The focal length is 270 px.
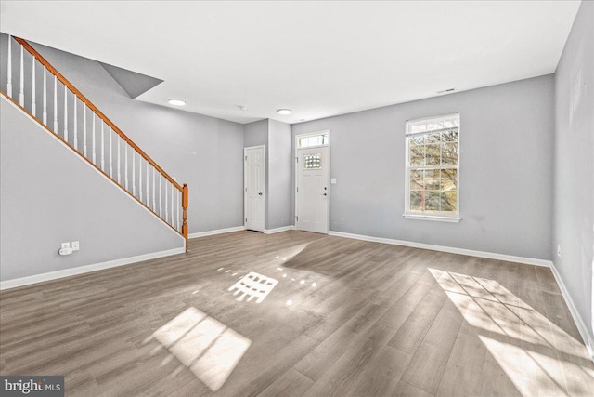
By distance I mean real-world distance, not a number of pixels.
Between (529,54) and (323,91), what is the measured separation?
2.68 meters

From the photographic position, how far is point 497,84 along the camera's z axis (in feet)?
13.7

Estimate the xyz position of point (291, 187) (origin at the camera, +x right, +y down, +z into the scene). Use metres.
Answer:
(-0.13, -0.29, 7.07)

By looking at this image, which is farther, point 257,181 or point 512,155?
point 257,181

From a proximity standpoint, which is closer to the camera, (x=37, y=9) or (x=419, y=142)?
(x=37, y=9)

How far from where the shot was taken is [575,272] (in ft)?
8.01

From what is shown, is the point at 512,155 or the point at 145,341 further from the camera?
the point at 512,155

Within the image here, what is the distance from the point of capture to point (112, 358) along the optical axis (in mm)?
1805

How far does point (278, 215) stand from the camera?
6777 millimetres

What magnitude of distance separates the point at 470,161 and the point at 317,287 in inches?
131

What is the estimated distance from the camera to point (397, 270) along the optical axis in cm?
372

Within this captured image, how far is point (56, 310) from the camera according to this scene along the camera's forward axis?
2525 millimetres

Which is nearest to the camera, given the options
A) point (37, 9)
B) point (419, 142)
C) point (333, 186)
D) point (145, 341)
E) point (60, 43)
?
point (145, 341)

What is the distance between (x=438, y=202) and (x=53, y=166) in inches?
227

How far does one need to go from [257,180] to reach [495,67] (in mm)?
4955

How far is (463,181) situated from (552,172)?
108 cm

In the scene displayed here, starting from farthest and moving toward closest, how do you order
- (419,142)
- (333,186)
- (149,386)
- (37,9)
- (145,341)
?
(333,186)
(419,142)
(37,9)
(145,341)
(149,386)

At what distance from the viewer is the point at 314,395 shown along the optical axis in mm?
1487

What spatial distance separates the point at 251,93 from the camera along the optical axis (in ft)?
15.3

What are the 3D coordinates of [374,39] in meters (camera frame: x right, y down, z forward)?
(0.84, -1.72, 2.92)

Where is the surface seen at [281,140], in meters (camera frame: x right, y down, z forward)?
(-0.38, -1.45, 6.79)

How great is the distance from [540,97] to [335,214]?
396cm

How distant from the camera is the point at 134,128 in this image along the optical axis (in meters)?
5.14
